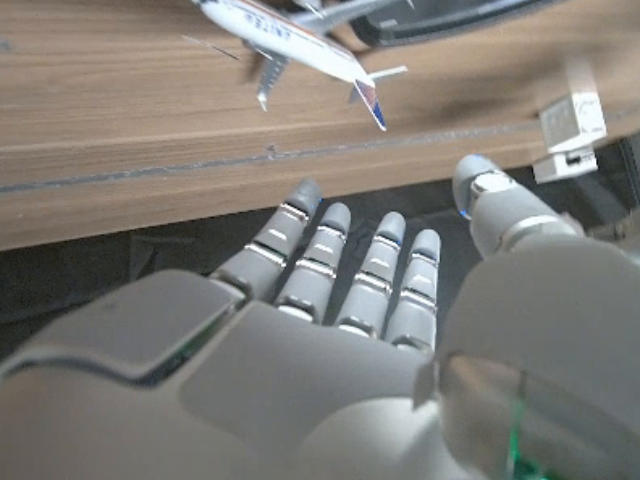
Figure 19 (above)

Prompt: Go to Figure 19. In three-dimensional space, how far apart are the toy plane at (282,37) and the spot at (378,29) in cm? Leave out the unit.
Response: 6.9

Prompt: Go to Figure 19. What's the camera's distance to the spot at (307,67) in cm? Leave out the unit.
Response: 25.9

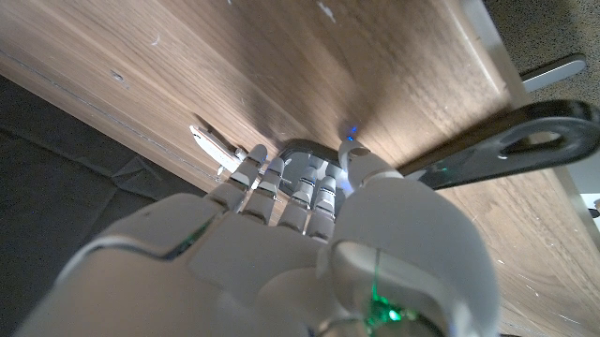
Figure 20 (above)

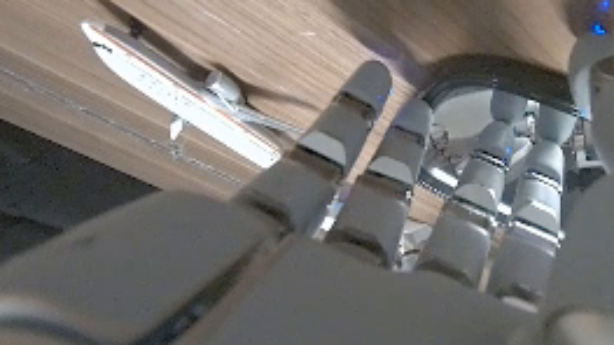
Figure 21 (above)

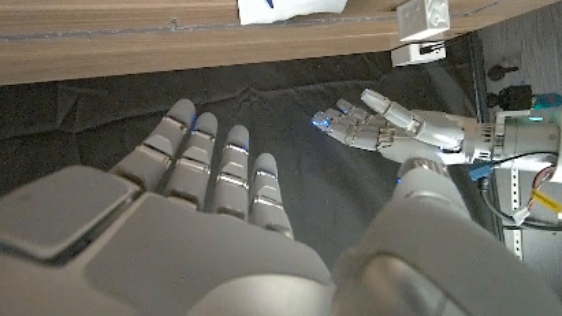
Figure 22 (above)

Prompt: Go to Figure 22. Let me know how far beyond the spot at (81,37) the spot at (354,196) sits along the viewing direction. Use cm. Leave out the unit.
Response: 48.2

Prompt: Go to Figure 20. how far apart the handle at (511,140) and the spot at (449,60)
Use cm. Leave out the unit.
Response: 3.8

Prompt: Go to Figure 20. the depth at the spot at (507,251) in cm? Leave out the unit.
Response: 13.9

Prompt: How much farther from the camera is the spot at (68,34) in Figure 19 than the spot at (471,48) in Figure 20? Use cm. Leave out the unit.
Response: 14.6

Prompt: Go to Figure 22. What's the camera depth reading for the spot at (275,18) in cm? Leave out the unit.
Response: 43.7

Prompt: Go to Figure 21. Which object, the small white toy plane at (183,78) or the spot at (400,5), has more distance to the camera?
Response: small white toy plane at (183,78)

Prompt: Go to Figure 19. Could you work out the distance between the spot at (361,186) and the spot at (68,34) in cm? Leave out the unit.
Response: 48.1

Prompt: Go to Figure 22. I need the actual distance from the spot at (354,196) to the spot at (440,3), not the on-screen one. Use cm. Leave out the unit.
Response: 49.7

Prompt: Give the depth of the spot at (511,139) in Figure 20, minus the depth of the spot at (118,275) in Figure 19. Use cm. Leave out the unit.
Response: -55.1

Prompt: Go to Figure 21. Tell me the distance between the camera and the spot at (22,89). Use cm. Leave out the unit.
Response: 52.3

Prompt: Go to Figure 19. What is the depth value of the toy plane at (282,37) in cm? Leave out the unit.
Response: 19.6

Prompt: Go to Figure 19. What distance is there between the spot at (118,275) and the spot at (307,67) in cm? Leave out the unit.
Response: 50.2

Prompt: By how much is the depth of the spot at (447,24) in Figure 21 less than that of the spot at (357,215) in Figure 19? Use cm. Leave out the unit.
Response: 53.6

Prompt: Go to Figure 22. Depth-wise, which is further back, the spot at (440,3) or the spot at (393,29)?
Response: spot at (393,29)

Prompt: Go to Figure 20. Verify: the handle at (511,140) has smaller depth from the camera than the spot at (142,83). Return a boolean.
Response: True

